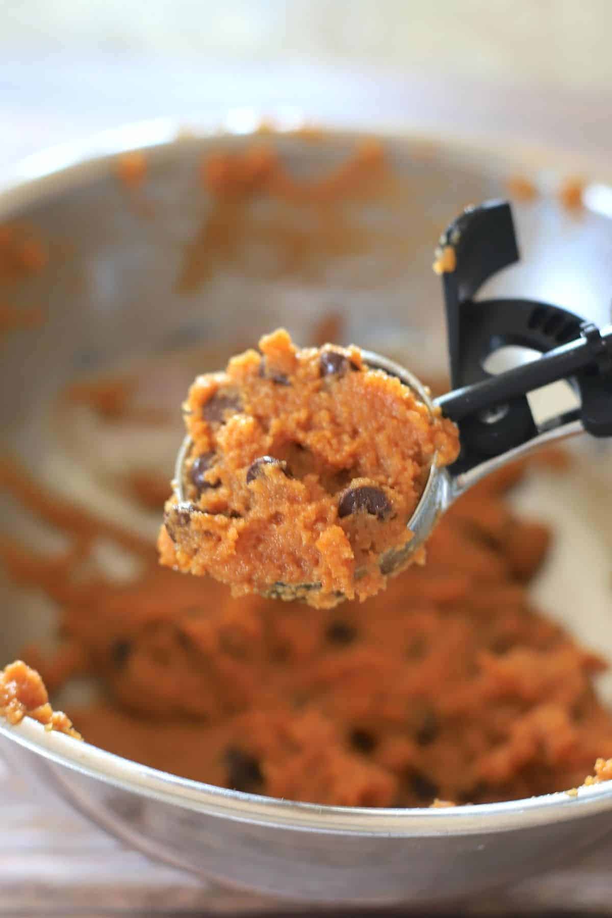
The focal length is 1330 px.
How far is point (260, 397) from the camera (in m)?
0.233
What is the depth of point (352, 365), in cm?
22.9
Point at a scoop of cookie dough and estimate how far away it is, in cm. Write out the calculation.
Location: (299, 473)
Opposite edges: (173, 566), (409, 390)
Size in pixels = sqrt((409 - 173)^2 + (566 - 390)^2) = 294 px
Physical size ≈ 5.0 cm
Distance from the camera = focal length * physical size / size in pixels = 1330 * 5.0 / 294 = 22.6 cm
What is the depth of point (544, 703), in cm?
27.8
